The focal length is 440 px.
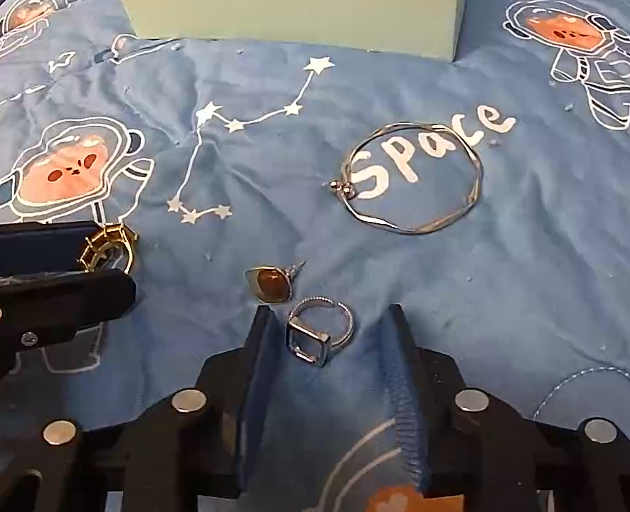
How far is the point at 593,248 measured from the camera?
12.6cm

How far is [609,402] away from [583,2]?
0.243 m

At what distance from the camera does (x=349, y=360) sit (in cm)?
12.0

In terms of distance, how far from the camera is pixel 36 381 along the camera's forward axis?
11.9 cm

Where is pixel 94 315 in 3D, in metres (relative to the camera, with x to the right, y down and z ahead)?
(-0.067, 0.020, 0.122)

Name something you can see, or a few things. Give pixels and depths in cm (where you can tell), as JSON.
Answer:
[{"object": "brown stud earring", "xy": [269, 284], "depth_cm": 13.1}, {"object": "gold ring", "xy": [108, 247]}, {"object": "quilt", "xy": [613, 208], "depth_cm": 13.1}, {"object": "silver bangle", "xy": [414, 225]}, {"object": "pale green box", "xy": [293, 9], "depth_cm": 19.0}, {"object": "silver ring", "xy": [318, 334]}]

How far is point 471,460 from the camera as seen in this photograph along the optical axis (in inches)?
2.72

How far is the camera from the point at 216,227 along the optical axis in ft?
0.489

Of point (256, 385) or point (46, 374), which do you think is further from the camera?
point (46, 374)

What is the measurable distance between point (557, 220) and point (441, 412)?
3.51 inches

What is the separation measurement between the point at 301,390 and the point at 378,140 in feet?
0.316

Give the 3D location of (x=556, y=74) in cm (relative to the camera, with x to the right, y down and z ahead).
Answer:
(11.3, -8.2, 16.9)

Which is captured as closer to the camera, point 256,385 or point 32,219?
point 256,385

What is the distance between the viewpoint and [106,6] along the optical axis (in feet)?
0.879

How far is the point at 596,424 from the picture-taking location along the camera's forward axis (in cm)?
6.8

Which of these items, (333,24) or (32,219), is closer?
(32,219)

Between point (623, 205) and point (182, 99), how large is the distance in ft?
0.639

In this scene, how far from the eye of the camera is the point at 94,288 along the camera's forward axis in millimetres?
120
